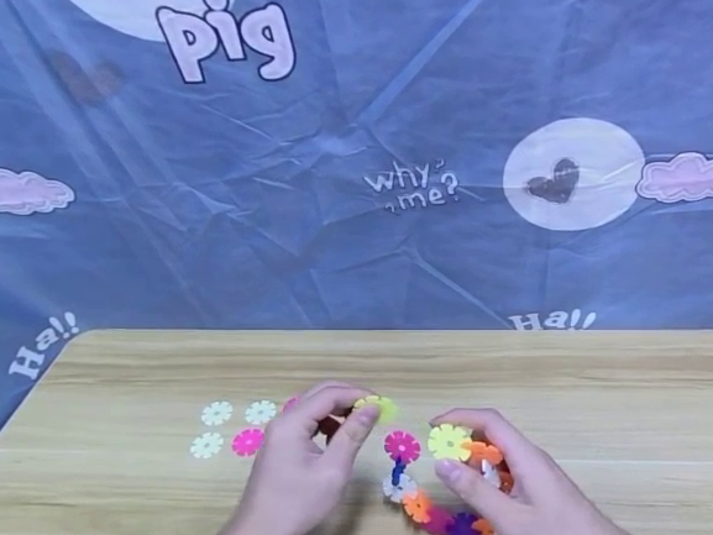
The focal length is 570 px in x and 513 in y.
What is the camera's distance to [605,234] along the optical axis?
0.545 meters

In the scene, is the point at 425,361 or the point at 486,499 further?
the point at 425,361

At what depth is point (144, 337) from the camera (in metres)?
0.745

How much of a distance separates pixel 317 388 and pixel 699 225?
1.305 ft

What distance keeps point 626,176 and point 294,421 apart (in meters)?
0.369

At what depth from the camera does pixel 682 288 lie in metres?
0.565

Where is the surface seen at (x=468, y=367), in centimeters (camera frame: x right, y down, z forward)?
(12.7, 12.6, 63.2)

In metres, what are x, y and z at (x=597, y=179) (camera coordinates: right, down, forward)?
(0.221, -0.091, 0.503)

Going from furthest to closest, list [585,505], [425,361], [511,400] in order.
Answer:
[425,361] → [511,400] → [585,505]

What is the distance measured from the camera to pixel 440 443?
1.302 ft

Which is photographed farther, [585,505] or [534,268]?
[534,268]

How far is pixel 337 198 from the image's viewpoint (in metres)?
0.570

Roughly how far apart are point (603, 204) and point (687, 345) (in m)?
0.217

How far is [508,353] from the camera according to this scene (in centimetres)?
63.1

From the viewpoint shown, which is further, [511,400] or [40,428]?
[40,428]

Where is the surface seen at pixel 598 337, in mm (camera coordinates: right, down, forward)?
(278, 90, 623)

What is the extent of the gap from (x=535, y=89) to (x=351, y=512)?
1.449 feet

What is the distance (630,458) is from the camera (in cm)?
50.7

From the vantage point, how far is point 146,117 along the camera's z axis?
52.3 cm

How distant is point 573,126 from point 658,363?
306 millimetres

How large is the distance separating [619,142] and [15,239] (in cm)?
60.5

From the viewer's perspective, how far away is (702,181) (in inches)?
18.87

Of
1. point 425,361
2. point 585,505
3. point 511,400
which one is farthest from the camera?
point 425,361
